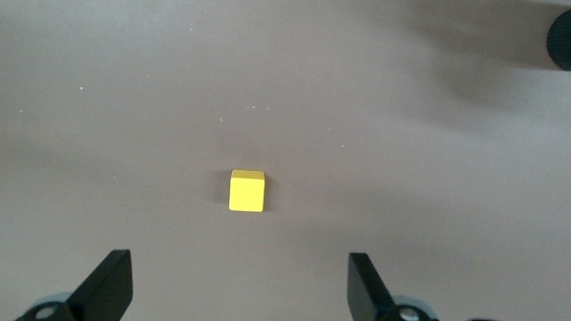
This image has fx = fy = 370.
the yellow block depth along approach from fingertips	36.9 cm.
